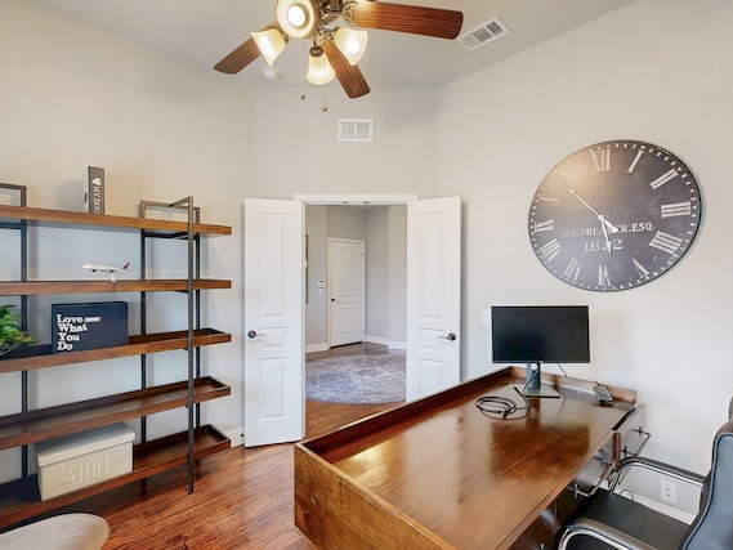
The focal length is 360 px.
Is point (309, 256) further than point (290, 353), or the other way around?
point (309, 256)

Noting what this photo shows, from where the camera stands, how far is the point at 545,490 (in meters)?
1.16

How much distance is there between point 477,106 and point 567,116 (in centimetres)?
78

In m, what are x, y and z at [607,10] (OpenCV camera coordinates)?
(1.56, -1.71, 2.26)

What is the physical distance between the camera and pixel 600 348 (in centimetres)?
233

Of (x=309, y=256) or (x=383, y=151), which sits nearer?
(x=383, y=151)

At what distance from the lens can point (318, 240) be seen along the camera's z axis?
6660 mm

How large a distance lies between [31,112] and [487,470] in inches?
125

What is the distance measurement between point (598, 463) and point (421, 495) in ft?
2.66

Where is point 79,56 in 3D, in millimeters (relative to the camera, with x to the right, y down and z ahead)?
(-1899, -1453, 2469)

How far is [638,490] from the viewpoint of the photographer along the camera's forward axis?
2.17m

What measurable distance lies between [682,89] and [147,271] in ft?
12.0

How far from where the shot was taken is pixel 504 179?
2.84 metres

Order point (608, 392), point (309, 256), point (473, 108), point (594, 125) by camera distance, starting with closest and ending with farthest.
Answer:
point (608, 392), point (594, 125), point (473, 108), point (309, 256)

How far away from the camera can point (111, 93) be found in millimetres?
2600

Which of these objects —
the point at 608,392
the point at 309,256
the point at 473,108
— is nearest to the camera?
the point at 608,392

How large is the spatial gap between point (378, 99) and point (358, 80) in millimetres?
1443

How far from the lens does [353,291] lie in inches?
289

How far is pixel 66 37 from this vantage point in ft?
7.94

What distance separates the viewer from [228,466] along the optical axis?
2.81 metres

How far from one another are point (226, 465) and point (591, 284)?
9.80 feet

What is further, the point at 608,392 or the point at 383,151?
the point at 383,151

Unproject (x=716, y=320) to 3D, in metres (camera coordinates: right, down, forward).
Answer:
(1.93, 0.25, 1.89)
